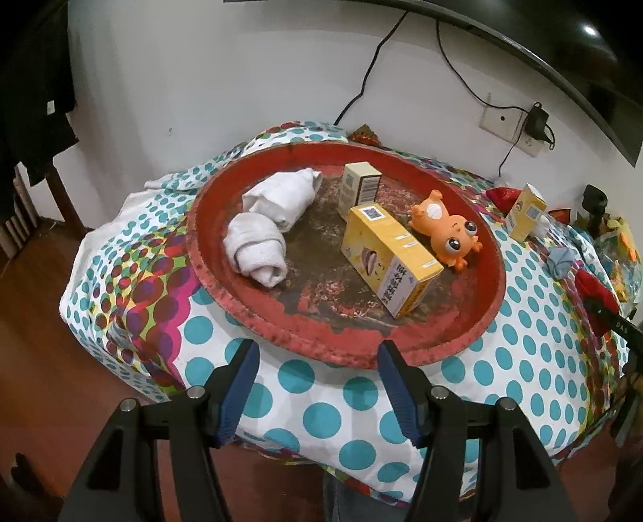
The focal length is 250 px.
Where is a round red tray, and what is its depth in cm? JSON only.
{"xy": [322, 314], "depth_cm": 18.9}
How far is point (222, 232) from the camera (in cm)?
23.6
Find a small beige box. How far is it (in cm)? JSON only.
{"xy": [360, 180], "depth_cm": 21.8}
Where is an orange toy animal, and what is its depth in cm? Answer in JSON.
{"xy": [452, 234], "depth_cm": 21.8}
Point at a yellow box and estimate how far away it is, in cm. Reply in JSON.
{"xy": [398, 269], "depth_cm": 16.9}
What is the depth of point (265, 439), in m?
0.14
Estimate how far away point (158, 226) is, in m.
0.41
